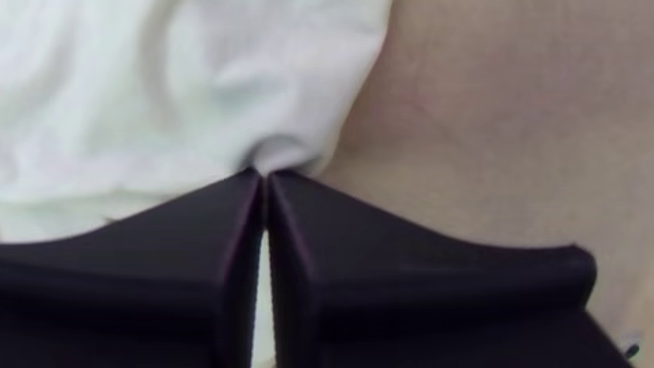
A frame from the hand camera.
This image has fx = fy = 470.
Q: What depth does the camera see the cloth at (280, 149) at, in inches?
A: 4.5 in.
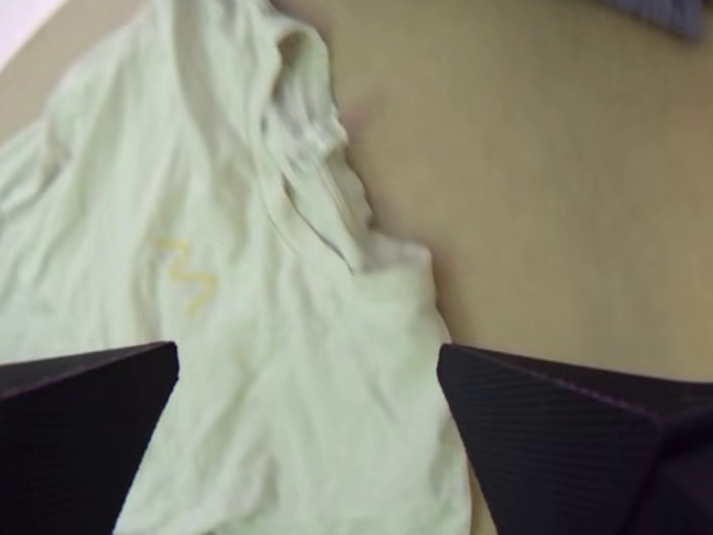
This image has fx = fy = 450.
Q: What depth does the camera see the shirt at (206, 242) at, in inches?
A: 11.2 in.
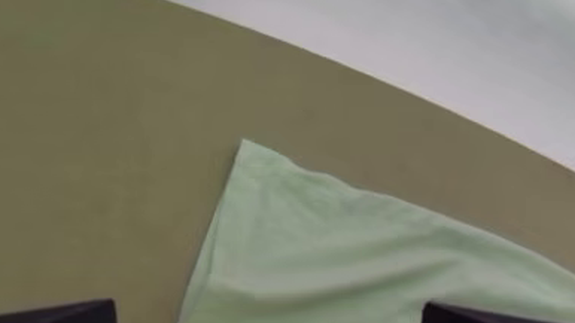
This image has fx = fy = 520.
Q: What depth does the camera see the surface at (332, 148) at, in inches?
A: 15.4 in.
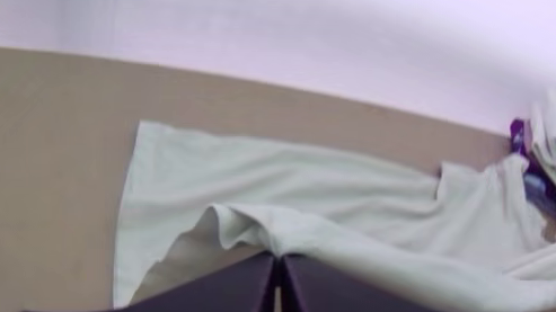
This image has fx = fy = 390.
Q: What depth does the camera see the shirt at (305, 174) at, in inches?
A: 17.6 in.
